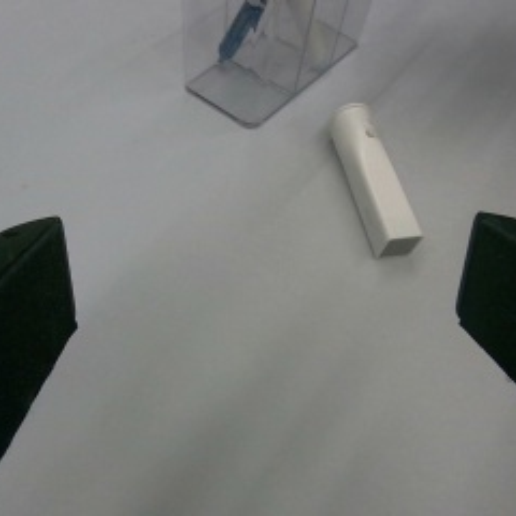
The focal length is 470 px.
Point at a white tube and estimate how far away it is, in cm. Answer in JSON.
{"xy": [388, 218], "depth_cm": 22.9}
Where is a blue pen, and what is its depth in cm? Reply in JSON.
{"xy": [235, 37], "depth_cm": 24.5}
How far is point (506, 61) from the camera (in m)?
0.339
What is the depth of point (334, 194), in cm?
26.2
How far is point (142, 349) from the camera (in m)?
0.208
